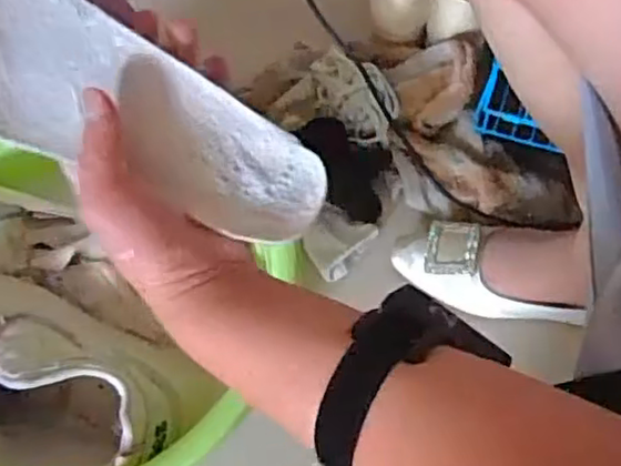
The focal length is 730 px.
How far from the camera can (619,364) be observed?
0.319 m

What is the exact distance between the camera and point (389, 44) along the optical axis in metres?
0.799

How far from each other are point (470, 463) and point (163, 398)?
29.9 cm

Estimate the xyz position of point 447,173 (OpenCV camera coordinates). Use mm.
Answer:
(131, -56, 694)

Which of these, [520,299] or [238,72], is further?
[238,72]

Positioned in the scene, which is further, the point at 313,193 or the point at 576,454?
the point at 313,193

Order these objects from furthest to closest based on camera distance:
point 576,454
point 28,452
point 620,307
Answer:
1. point 28,452
2. point 620,307
3. point 576,454

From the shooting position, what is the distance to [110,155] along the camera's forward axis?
33.6 centimetres

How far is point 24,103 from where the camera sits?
0.365 metres

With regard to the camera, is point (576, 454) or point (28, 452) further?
point (28, 452)

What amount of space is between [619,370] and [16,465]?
1.291 feet

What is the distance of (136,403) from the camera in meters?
0.496

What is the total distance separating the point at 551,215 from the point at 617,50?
0.364 meters

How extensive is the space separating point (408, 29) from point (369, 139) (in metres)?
0.144

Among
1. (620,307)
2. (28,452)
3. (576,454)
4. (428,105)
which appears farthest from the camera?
(428,105)

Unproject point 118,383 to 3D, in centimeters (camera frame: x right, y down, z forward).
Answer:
(-13.0, 10.3, 50.1)

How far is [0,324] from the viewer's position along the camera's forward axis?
1.759 ft

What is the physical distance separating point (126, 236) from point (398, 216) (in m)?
0.392

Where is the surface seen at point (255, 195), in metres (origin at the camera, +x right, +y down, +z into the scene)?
(-0.027, -0.018, 0.372)

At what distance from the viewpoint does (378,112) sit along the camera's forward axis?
71.9cm

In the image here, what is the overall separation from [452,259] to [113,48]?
0.369m

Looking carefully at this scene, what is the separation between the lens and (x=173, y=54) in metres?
0.363

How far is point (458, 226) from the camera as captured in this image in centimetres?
66.6
